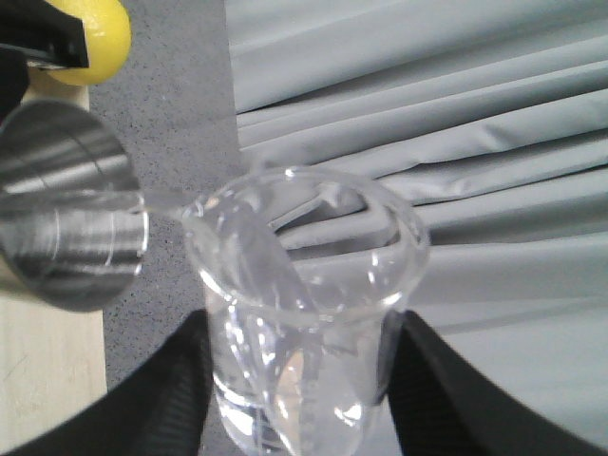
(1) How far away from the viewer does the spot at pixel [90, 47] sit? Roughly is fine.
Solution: 29 centimetres
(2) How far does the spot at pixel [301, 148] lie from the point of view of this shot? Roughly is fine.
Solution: 66 centimetres
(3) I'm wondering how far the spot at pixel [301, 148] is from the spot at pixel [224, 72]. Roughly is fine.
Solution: 16 centimetres
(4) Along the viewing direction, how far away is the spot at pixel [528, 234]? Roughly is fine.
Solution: 60 centimetres
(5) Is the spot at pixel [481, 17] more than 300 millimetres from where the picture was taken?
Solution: Yes
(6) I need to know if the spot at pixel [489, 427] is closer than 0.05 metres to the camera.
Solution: No
